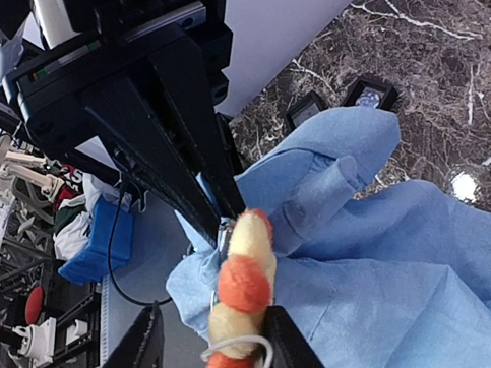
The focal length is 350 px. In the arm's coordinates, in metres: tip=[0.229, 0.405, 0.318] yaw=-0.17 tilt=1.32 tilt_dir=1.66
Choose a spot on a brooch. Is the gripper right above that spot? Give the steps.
Brooch: pixel (245, 291)
Spot straight below the gripper: (354, 345)
Error right in the picture ~ 0.020 m, ignoring height (the point only appears left of the landing spot because of the viewpoint)
Error up in the picture ~ 0.002 m
Picture right, in the arm's axes = (cos(yaw), sin(yaw)) = (cos(-0.17), sin(-0.17)) = (0.986, -0.169)
Picture up, in the arm's axes = (-sin(yaw), cos(yaw)) = (0.169, 0.986)
Move = error right * picture right + error up * picture up = 0.020 * (0.986, -0.169) + 0.002 * (0.169, 0.986) = (0.020, -0.001) m
Target = tip + move = (0.229, 0.405) + (0.020, -0.001) = (0.249, 0.404) m
Distance to move = sqrt(0.020**2 + (-0.001)**2) = 0.02002 m
Lined up (within 0.02 m)? 0.02002 >= 0.02, so no
